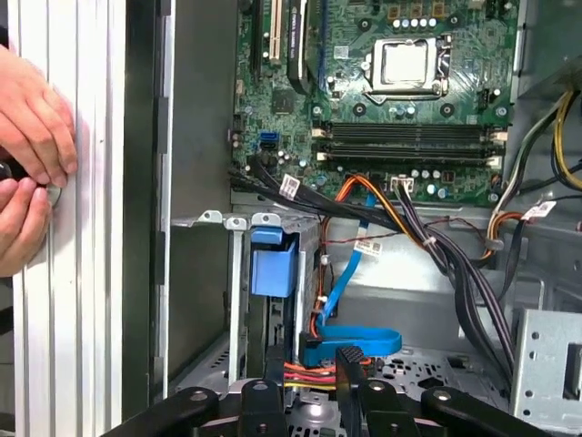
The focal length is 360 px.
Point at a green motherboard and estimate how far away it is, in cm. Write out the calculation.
Position in the image: (391, 91)
Endpoints: (236, 87), (510, 104)
Apparent size = sqrt((510 - 236)^2 + (104 - 87)^2) = 275 px
Physical size ≈ 24.4 cm
Distance from the camera = focal length * physical size / apparent size = 360 * 24.4 / 275 = 31.9 cm
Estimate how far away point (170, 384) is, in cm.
24.3
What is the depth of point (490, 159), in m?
0.29
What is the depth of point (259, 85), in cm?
34.3
